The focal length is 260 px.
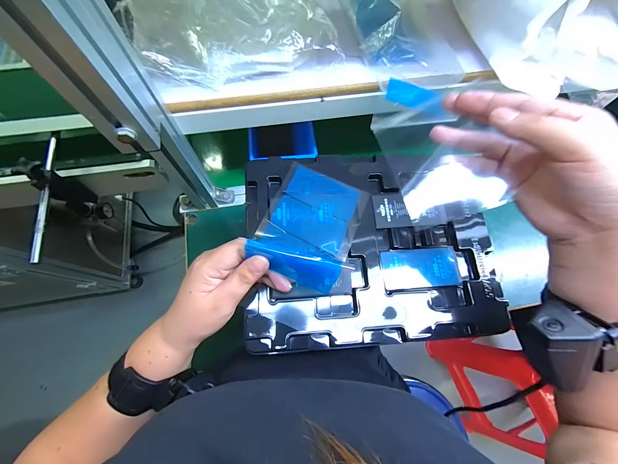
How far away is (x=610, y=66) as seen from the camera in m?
0.380

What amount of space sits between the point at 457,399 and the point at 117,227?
155.1cm

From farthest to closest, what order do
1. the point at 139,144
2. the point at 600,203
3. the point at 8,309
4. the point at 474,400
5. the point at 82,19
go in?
1. the point at 8,309
2. the point at 474,400
3. the point at 139,144
4. the point at 82,19
5. the point at 600,203

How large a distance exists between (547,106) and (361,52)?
0.268 m

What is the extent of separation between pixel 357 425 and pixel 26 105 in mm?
1555

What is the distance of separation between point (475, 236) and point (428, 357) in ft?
3.695

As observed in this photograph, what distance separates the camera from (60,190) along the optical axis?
76.4 centimetres

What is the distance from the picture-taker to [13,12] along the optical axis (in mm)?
158

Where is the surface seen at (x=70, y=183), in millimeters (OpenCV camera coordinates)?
(-709, -145, 772)

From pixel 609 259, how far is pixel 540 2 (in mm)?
293

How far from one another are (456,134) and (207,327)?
10.97 inches

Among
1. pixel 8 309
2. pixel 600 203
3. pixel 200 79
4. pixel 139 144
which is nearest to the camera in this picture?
pixel 600 203

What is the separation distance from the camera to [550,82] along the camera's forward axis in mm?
386

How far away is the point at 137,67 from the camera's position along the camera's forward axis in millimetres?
266

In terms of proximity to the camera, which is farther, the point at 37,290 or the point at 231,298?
the point at 37,290

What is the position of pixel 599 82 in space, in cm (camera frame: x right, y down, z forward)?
(43.5, -22.4, 38.9)

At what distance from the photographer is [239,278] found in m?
0.226

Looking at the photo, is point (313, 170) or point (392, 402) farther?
point (313, 170)

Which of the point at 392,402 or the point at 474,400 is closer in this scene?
the point at 392,402

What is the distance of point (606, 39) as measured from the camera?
1.201 ft

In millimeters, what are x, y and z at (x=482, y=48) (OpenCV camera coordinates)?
(247, -262, 371)

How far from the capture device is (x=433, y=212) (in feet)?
1.031

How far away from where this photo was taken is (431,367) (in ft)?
3.876
